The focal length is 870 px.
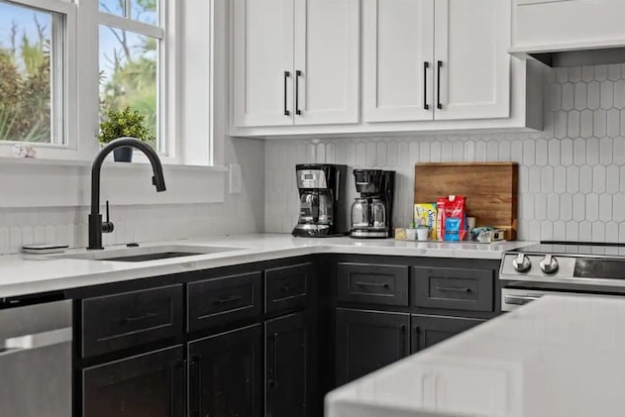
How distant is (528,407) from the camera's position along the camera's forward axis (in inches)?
29.2

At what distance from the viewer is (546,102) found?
3826 millimetres

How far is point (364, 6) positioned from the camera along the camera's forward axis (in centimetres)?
385

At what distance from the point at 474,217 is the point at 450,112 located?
1.82 ft

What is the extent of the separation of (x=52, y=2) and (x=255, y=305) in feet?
4.64

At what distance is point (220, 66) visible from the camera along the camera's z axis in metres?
4.12

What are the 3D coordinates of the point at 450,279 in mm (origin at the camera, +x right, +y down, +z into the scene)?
(534, 276, 3362)

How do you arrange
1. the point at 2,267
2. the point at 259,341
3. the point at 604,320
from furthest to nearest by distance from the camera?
the point at 259,341 → the point at 2,267 → the point at 604,320

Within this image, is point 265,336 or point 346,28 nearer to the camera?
point 265,336

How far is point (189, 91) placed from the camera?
162 inches

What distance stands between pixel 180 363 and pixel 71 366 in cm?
50

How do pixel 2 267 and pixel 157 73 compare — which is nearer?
pixel 2 267

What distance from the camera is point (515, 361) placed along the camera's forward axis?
3.11 ft

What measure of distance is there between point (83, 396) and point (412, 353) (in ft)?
4.69

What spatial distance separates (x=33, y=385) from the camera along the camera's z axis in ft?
7.39

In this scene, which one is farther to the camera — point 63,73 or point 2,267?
point 63,73

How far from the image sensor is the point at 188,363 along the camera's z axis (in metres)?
2.86

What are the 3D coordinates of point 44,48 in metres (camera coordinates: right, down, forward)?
(-1.05, -0.63, 3.40)

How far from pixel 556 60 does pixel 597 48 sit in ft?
1.30

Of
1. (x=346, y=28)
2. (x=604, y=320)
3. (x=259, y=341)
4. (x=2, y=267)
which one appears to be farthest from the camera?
(x=346, y=28)

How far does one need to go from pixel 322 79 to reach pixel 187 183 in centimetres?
77

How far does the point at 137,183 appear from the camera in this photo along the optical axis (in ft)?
11.7

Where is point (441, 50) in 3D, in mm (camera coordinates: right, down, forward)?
(546, -672, 3679)
